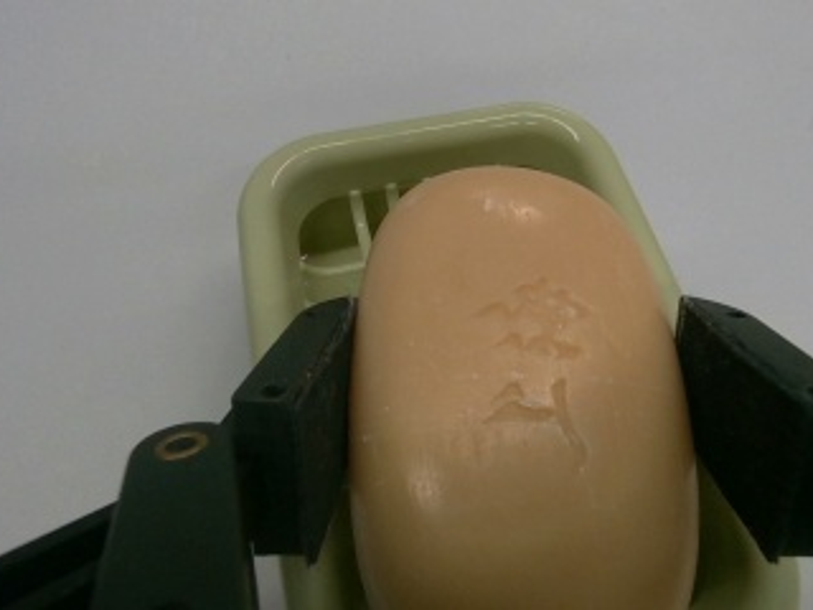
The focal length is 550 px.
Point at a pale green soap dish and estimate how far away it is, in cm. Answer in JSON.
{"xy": [326, 184], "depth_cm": 12.5}
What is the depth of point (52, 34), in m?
0.171
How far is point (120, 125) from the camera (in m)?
0.159
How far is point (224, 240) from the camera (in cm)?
14.6
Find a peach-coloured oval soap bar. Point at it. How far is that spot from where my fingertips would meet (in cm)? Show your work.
Where the fingertips would meet: at (507, 342), depth: about 11.4 cm
Peach-coloured oval soap bar: at (524, 509), depth: about 7.1 cm
Ahead = object depth - fingertip depth = 7.1 - 11.4 = -4.3 cm
Right of the fingertips: about -0.1 cm
Down from the fingertips: about 1.9 cm
Straight-line distance = sqrt(ahead^2 + right^2 + down^2) = sqrt((-4.3)^2 + (-0.1)^2 + 1.9^2) = 4.7 cm
